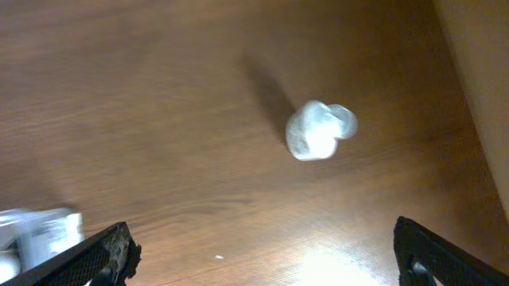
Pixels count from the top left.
Query: The gripper must shift which way to line up with the white bottle located at 322,123, left or right?
Result: right
Query: how far forward along the approach axis is the white bottle located at 322,123 relative to the finger tips
Report lengths in mm.
Result: around 177 millimetres
